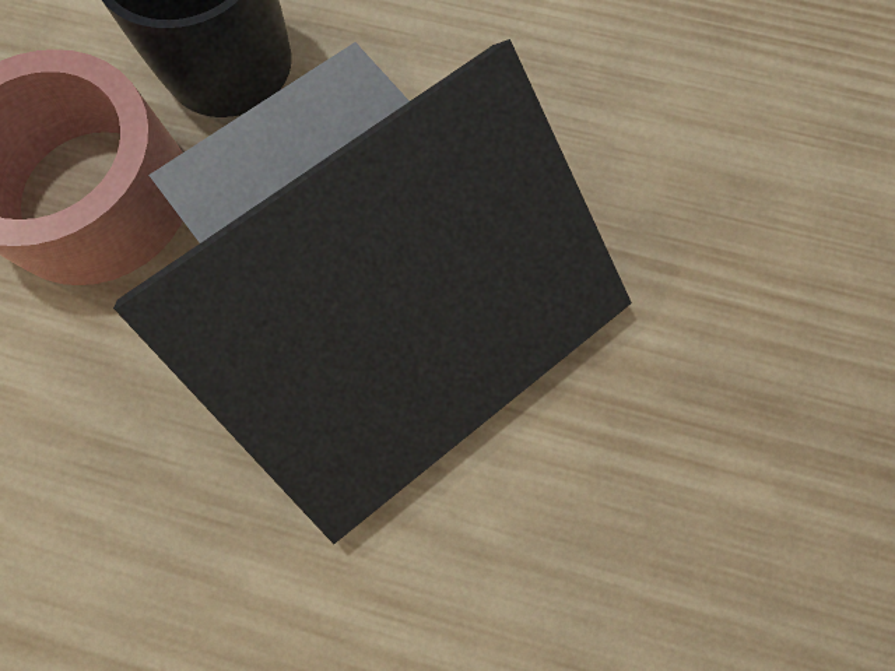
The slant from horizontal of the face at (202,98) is 86 deg.
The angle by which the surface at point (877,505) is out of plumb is 90 deg.
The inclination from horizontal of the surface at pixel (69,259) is 90 deg.
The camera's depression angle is 74 deg.
